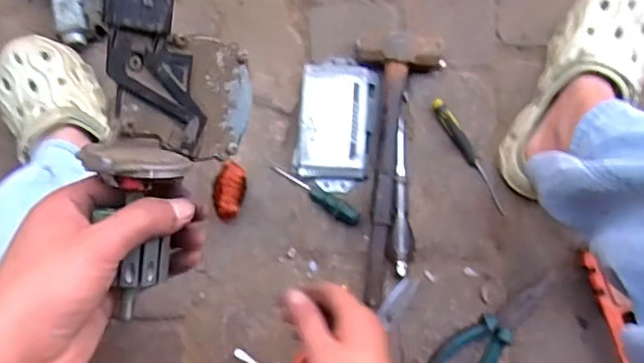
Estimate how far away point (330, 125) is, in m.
0.676
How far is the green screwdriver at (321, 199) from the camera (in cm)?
67.8
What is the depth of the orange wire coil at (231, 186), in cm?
67.5
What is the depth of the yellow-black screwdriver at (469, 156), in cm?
67.9
